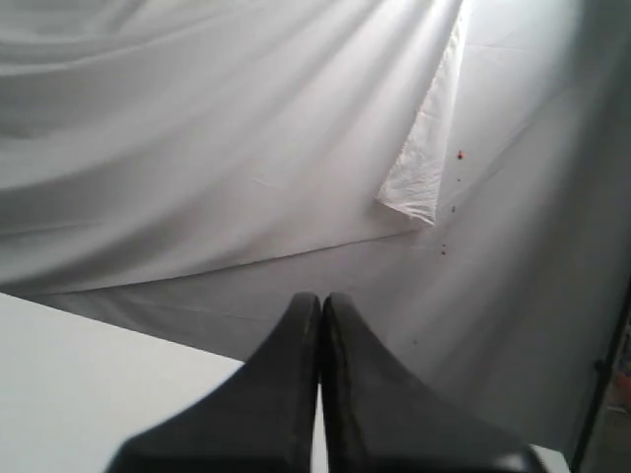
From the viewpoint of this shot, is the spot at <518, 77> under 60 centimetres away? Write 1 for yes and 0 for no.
0
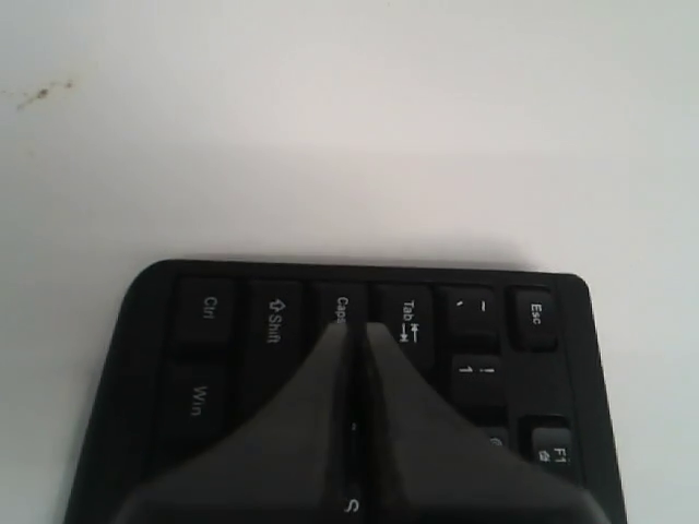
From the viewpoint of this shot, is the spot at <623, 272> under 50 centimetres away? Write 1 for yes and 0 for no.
1
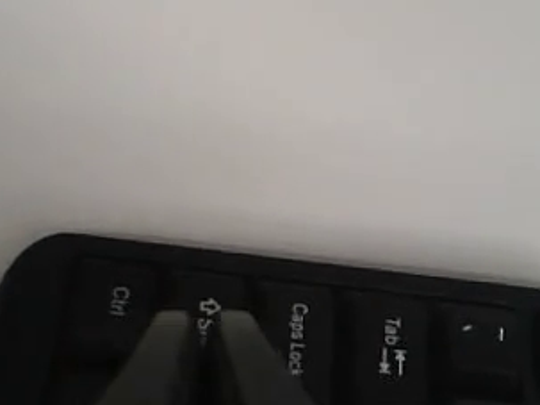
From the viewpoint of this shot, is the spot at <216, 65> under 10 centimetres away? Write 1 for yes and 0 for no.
0
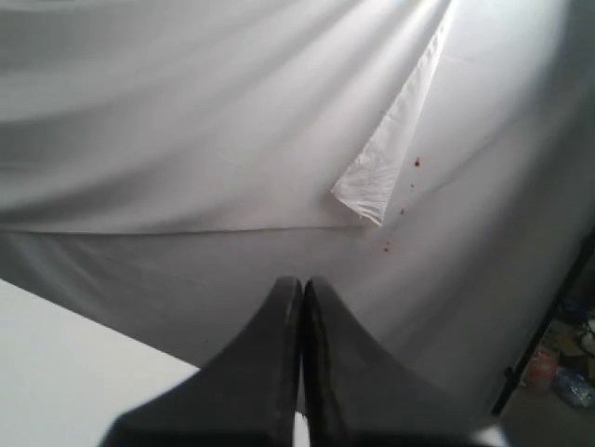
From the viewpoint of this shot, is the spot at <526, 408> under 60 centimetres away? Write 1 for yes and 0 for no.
0
